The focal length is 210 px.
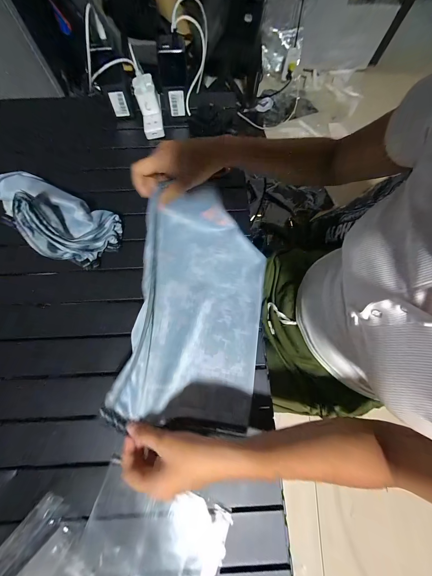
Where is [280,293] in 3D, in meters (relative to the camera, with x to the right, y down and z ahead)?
(0.129, 0.006, 0.452)

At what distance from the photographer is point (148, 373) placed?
28.9 cm

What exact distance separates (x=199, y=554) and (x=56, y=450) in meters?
0.241

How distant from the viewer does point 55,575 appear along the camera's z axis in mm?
282

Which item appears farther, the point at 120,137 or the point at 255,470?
the point at 120,137

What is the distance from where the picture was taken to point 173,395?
0.312m

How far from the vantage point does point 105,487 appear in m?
0.311

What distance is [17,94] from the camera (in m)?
0.785

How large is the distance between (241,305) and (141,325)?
17.3cm

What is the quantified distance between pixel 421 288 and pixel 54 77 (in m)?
1.352

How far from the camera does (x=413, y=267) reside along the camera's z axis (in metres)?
0.188

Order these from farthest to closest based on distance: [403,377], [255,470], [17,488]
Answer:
[17,488] > [255,470] > [403,377]

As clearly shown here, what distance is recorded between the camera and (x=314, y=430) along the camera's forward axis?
305mm

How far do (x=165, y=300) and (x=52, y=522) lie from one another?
322mm

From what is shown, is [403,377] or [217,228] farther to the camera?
[217,228]

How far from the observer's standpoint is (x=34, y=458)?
1.037ft

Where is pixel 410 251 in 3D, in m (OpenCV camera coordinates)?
(0.164, -0.034, 0.190)

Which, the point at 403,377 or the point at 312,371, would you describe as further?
the point at 312,371

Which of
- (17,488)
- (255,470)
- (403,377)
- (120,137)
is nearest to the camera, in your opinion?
(403,377)

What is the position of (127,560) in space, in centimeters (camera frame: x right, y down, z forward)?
(-11.6, 34.3, 29.4)

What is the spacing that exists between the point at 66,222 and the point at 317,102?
137.5 cm

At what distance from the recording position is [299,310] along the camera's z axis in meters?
0.395

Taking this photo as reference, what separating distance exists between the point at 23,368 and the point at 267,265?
0.501 m
